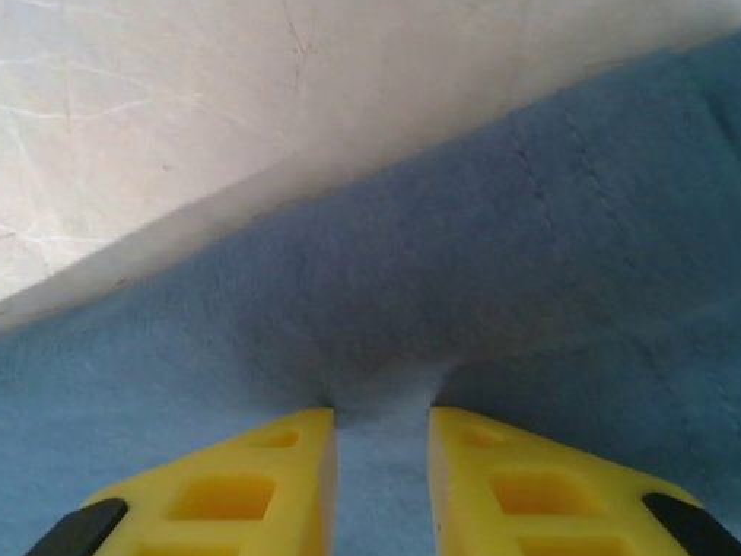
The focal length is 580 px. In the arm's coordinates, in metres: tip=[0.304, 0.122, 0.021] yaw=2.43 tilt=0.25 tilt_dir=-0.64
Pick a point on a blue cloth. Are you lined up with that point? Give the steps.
Blue cloth: pixel (603, 273)
Where the gripper would land: (380, 437)
Gap right in the picture: about 0.028 m
Gap up in the picture: about 0.037 m
Picture right, in the arm's axes = (cos(yaw), sin(yaw)) = (cos(2.43), sin(2.43)) = (-0.757, 0.653)
Picture up, in the arm's axes = (-sin(yaw), cos(yaw)) = (-0.653, -0.757)
Move = gap right * picture right + gap up * picture up = 0.028 * (-0.757, 0.653) + 0.037 * (-0.653, -0.757) = (-0.045, -0.010) m
Target = tip + move = (0.304, 0.122) + (-0.045, -0.010) = (0.259, 0.112) m
Length of the move = sqrt((-0.045)^2 + (-0.010)^2) = 0.046 m
Lined up (within 0.02 m)? 0.046 >= 0.02, so no
